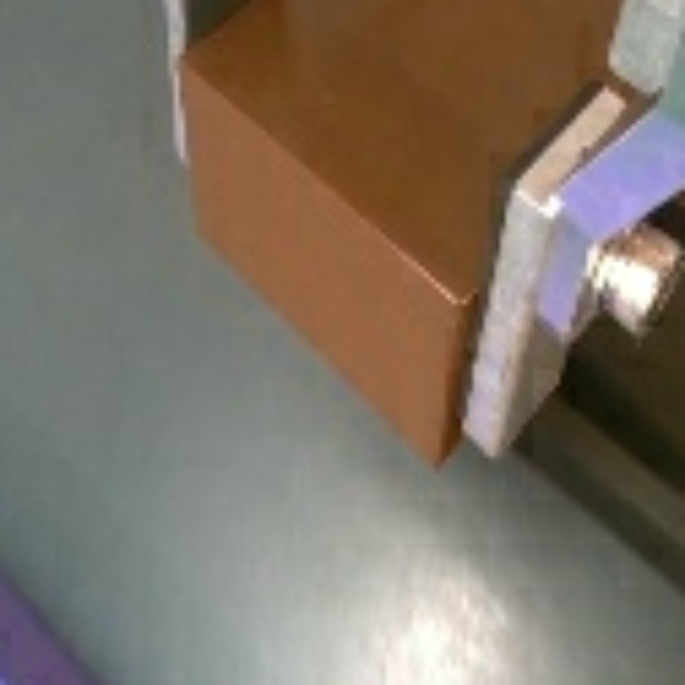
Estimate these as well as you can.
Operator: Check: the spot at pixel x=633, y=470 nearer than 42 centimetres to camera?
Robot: yes
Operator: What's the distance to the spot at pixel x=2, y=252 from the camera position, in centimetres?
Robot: roughly 30.8 centimetres
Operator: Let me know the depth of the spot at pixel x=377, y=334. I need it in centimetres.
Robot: roughly 14.4 centimetres
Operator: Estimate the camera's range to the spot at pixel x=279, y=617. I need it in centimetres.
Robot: roughly 25.6 centimetres
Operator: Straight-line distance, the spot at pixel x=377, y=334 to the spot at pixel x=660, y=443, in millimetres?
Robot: roughly 125 millimetres
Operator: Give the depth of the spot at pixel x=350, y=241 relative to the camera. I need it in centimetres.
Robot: roughly 14.0 centimetres
